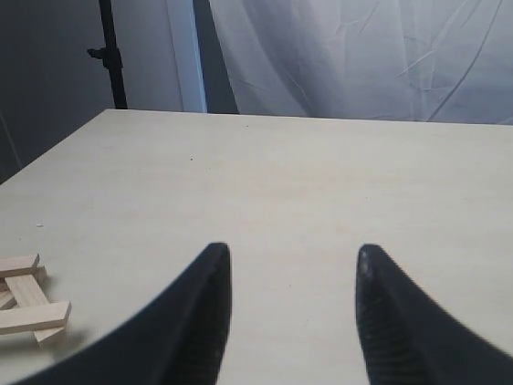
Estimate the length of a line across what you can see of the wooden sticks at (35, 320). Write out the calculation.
Physical size ≈ 1.8 cm
Edge pixels: (33, 306), (37, 330)
Apparent size = √((37 - 33)² + (330 - 306)²) = 24 px
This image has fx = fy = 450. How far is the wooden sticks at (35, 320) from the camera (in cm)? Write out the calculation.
Depth = focal length · physical size / apparent size = 450 · 1.8 / 24 = 33.8 cm
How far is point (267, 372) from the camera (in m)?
0.30
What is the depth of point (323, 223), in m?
0.45
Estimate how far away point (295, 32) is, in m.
0.82
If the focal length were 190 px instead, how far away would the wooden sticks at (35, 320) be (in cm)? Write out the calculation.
Depth = focal length · physical size / apparent size = 190 · 1.8 / 24 = 14.2 cm
